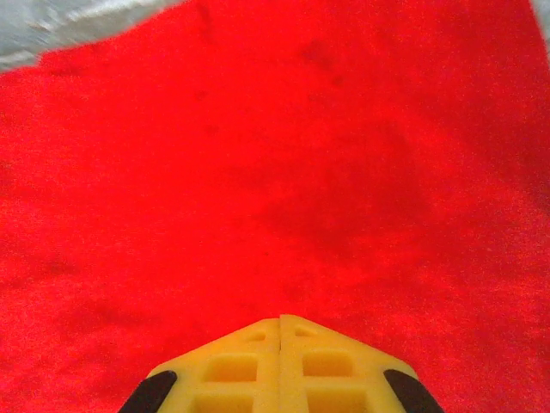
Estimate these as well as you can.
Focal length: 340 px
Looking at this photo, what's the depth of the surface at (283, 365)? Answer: 6.5 centimetres.
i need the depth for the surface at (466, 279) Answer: 12.5 centimetres.
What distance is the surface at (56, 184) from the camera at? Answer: 15.2 centimetres.
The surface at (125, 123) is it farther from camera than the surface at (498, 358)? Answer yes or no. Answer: Yes.
